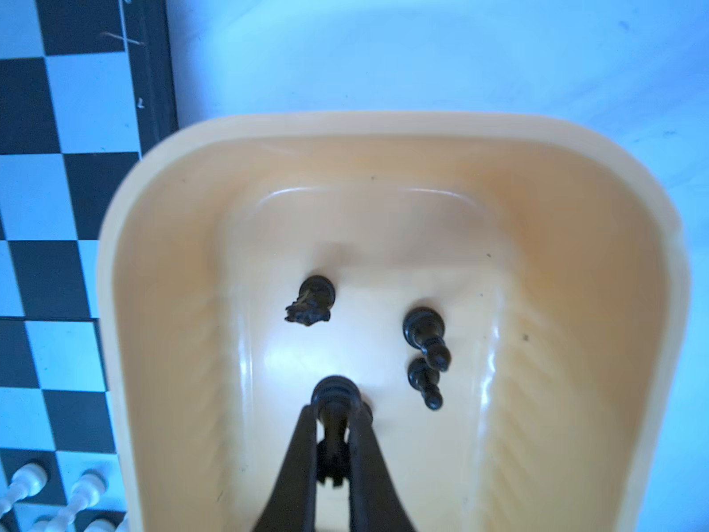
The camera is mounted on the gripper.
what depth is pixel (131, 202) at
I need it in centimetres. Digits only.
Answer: 7.7
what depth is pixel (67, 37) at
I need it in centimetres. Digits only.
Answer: 10.6
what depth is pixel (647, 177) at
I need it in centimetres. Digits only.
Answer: 7.6
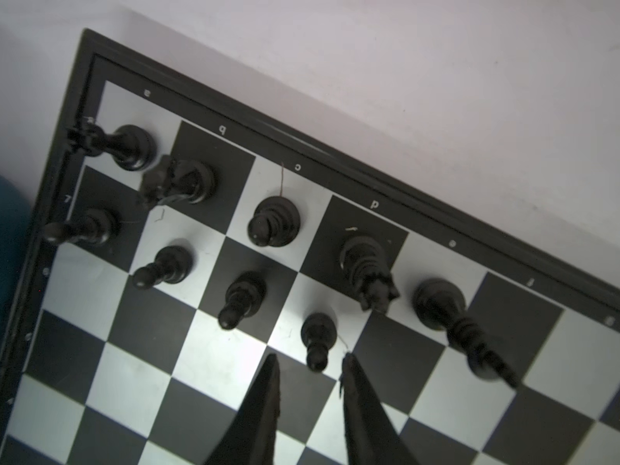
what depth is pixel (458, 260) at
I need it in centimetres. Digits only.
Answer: 11.0
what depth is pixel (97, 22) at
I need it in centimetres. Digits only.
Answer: 12.5
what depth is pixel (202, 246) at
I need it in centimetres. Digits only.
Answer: 11.7
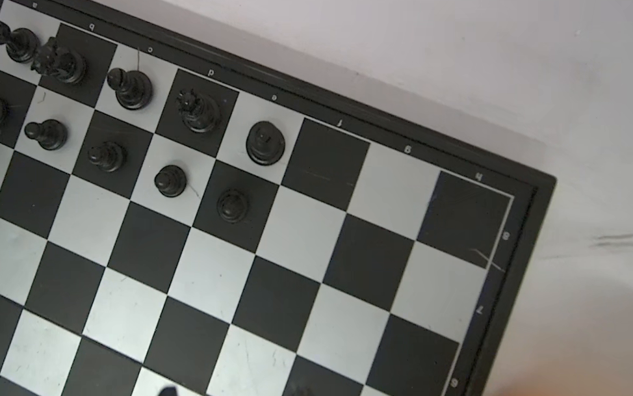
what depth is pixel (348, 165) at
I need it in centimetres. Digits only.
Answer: 22.8
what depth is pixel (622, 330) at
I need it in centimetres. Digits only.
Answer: 26.4
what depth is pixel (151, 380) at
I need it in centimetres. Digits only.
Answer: 22.2
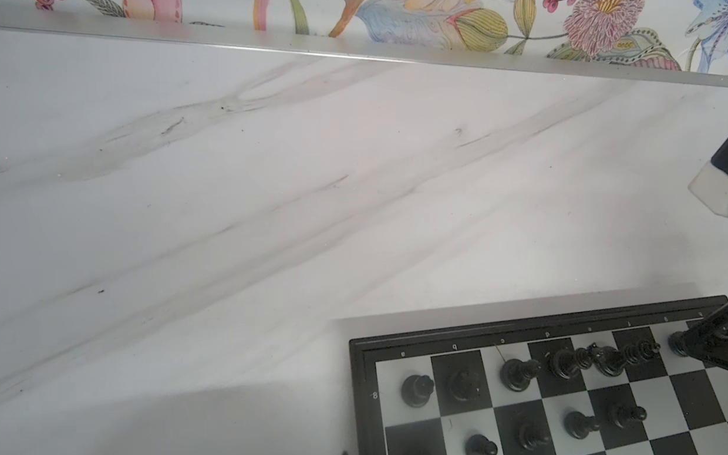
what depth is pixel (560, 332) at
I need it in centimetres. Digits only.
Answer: 26.7
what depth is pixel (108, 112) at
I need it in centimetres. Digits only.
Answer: 33.0
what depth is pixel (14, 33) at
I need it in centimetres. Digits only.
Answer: 35.3
